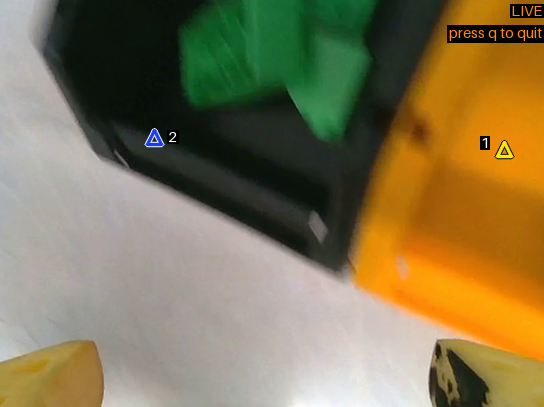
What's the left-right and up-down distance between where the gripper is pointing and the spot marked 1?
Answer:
90 mm to the right / 7 mm up
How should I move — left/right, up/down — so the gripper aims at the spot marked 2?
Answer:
41 mm to the left / 9 mm up
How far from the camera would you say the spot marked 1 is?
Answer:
~176 mm
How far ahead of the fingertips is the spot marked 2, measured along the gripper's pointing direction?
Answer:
~104 mm
